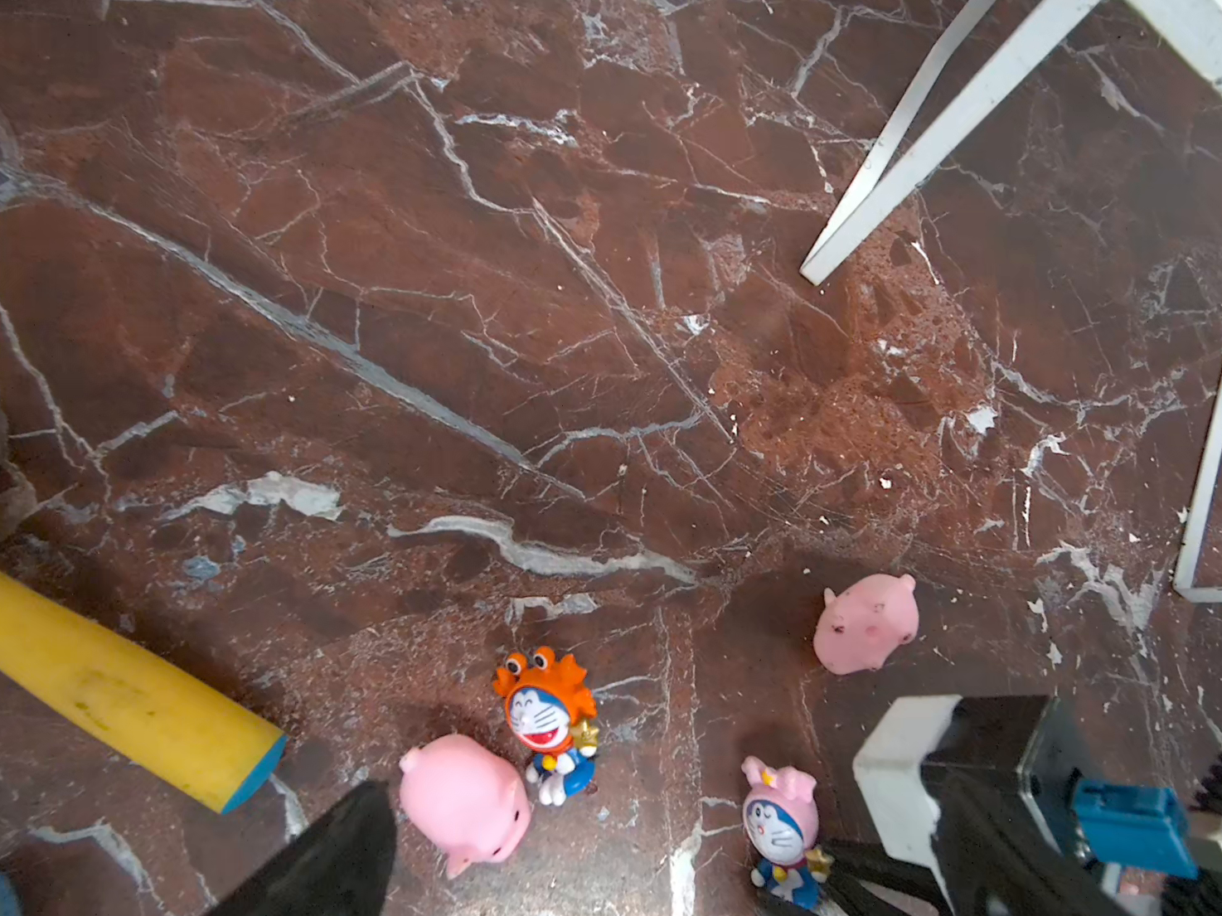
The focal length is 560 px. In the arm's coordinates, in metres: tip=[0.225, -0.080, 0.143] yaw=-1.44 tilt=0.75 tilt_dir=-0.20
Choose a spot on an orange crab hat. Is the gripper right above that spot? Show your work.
Orange crab hat: pixel (537, 671)
Going straight down, the gripper lands at: (566, 724)
Gap right in the image ≈ -0.010 m
Gap up in the image ≈ 0.016 m
Image right, in the arm's axes = (cos(yaw), sin(yaw)) = (cos(-1.44), sin(-1.44)) = (0.130, -0.991)
Image up, in the arm's axes = (-sin(yaw), cos(yaw)) = (0.991, 0.130)
Move = gap right × image right + gap up × image up = -0.010 × (0.130, -0.991) + 0.016 × (0.991, 0.130) = (0.015, 0.012) m
Target = tip + move = (0.225, -0.080) + (0.015, 0.012) = (0.240, -0.068) m
Length of the move = √(0.015² + 0.012²) = 0.019 m
Lined up (within 0.02 m)? 0.019 < 0.02, so yes
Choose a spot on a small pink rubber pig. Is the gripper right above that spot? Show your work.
Small pink rubber pig: pixel (465, 802)
Going straight down, the gripper lands at: (566, 724)
Gap right in the image ≈ -0.032 m
Gap up in the image ≈ -0.022 m
Image right, in the arm's axes = (cos(yaw), sin(yaw)) = (cos(-1.44), sin(-1.44)) = (0.130, -0.991)
Image up, in the arm's axes = (-sin(yaw), cos(yaw)) = (0.991, 0.130)
Move = gap right × image right + gap up × image up = -0.032 × (0.130, -0.991) + (-0.022) × (0.991, 0.130) = (-0.026, 0.029) m
Target = tip + move = (0.225, -0.080) + (-0.026, 0.029) = (0.199, -0.051) m
Length of the move = √((-0.026)² + 0.029²) = 0.039 m
Lined up (within 0.02 m)? 0.039 ≥ 0.02, so no
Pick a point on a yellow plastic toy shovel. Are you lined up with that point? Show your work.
Yellow plastic toy shovel: pixel (145, 706)
Going straight down, the gripper lands at: (566, 724)
Gap right in the image ≈ -0.125 m
Gap up in the image ≈ 0.010 m
Image right, in the arm's axes = (cos(yaw), sin(yaw)) = (cos(-1.44), sin(-1.44)) = (0.130, -0.991)
Image up, in the arm's axes = (-sin(yaw), cos(yaw)) = (0.991, 0.130)
Move = gap right × image right + gap up × image up = -0.125 × (0.130, -0.991) + 0.010 × (0.991, 0.130) = (-0.006, 0.125) m
Target = tip + move = (0.225, -0.080) + (-0.006, 0.125) = (0.219, 0.045) m
Length of the move = √((-0.006)² + 0.125²) = 0.125 m
Lined up (within 0.02 m)? 0.125 ≥ 0.02, so no
